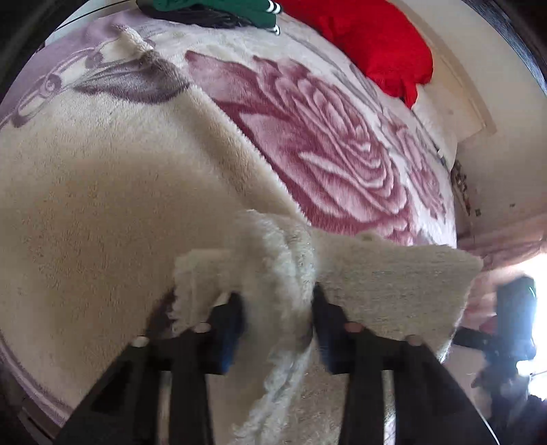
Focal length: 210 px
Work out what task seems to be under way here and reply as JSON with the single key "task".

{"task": "handling or folding a patterned blanket"}

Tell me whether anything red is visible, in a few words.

Yes, near the top.

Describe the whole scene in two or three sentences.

A close-up view shows a soft, cream or beige fabric with a large pinkish-red floral pattern, bunched up in the foreground. Dark, blurry gripper fingers are at the bottom edge, near the gathered cloth. A bright red item and a dark green item can be seen along the top.

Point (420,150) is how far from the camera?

Roughly 68.5 centimeters.

